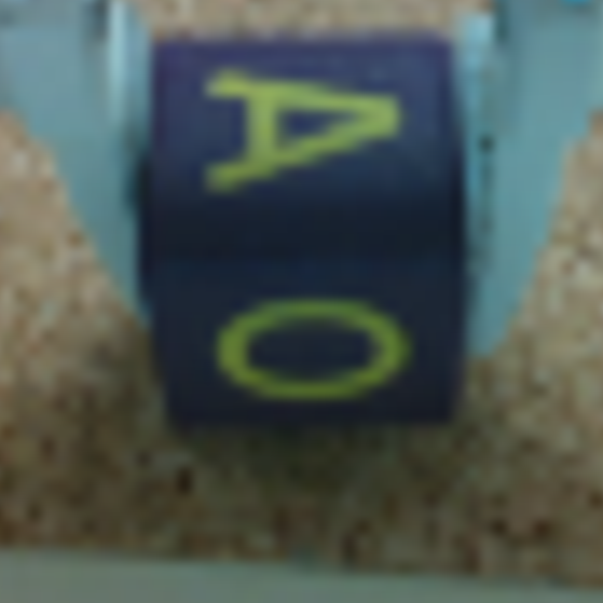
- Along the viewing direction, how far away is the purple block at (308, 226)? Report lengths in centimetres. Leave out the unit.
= 15.8
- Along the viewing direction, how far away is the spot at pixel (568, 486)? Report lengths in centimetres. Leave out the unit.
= 17.4
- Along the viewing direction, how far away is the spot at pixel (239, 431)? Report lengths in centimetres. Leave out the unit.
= 17.7
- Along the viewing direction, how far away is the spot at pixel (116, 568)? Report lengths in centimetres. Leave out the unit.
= 17.2
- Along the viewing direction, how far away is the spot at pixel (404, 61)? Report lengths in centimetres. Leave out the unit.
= 16.3
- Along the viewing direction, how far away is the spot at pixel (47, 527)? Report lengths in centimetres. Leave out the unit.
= 16.9
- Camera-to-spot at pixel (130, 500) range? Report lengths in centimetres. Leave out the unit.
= 17.1
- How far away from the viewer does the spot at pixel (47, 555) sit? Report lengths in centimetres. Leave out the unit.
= 17.0
